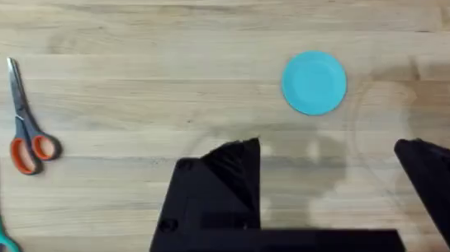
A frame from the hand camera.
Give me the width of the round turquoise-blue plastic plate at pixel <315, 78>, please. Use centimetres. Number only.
11.5
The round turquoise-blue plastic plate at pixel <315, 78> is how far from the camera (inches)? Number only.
21.2
